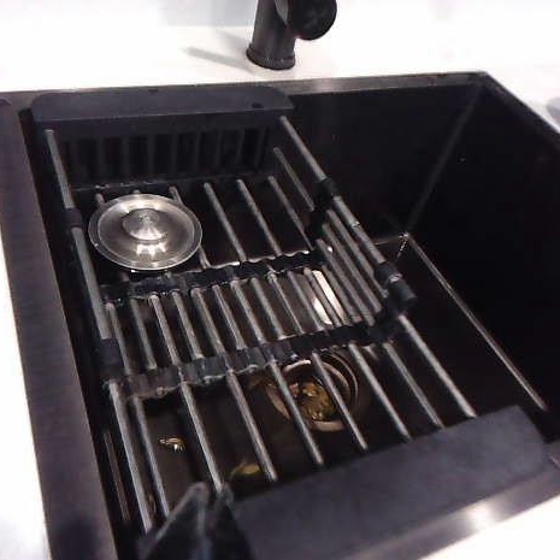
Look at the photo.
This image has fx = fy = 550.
The horizontal offset in the image from the tool tip to the faucet at pixel <284, 21> is 2.2 centimetres to the right.
In the camera picture, the jaws need to travel toward the faucet at pixel <284, 21> by going up.
The side of the gripper that the black drain rack at pixel <210, 324> is on is the left.
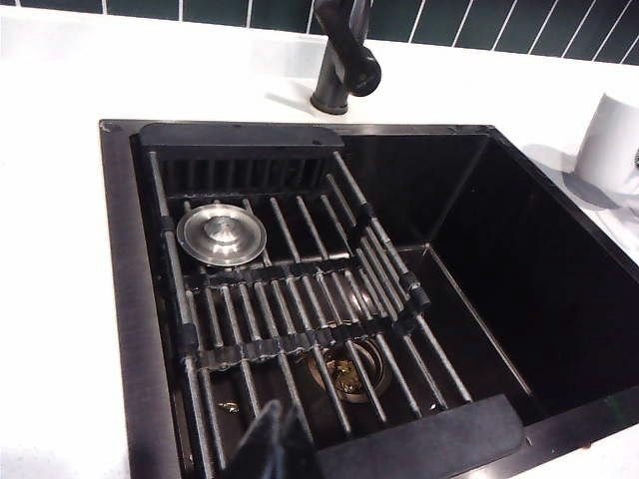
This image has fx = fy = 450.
The horizontal offset in the image from the tool tip to the black drain rack at pixel <337, 286> is 1.6 centimetres to the right.
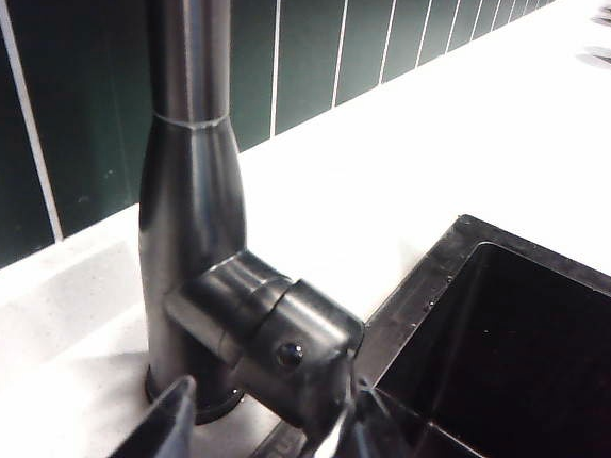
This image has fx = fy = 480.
The horizontal offset in the image from the tool tip to the black basin at pixel <523, 359> is 16.3 centimetres to the right.
